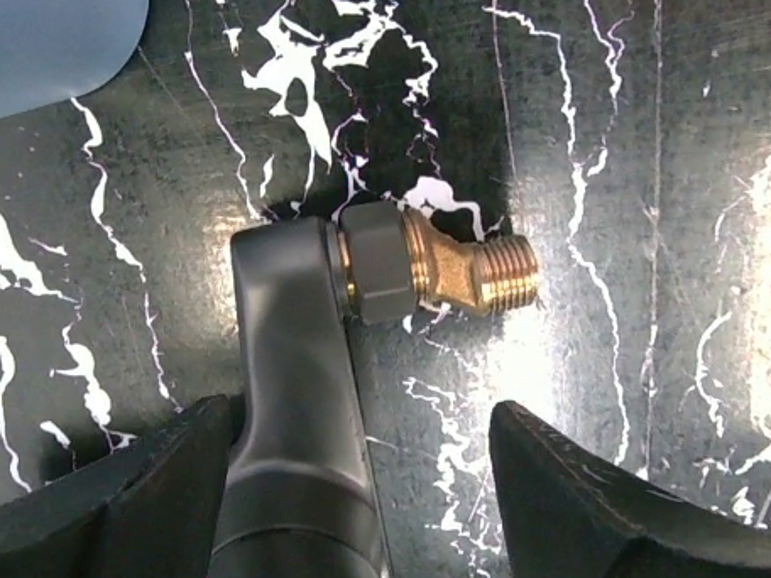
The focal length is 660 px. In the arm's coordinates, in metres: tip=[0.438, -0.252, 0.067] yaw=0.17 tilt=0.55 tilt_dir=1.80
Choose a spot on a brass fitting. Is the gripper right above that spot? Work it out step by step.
Brass fitting: at (484, 278)
Spot straight below the gripper: (360, 399)
Offset right in the picture ≈ 0.030 m
Offset up in the picture ≈ 0.025 m
Picture right, in the arm's axes = (cos(yaw), sin(yaw)) = (cos(0.17), sin(0.17)) = (0.986, 0.169)
Picture up, in the arm's axes = (-sin(yaw), cos(yaw)) = (-0.169, 0.986)
Move = offset right × picture right + offset up × picture up = 0.030 × (0.986, 0.169) + 0.025 × (-0.169, 0.986) = (0.025, 0.030) m
New position = tip + move = (0.438, -0.252) + (0.025, 0.030) = (0.463, -0.222) m
Distance to move = √(0.025² + 0.030²) = 0.039 m
Lined up (within 0.02 m)? 0.039 ≥ 0.02, so no
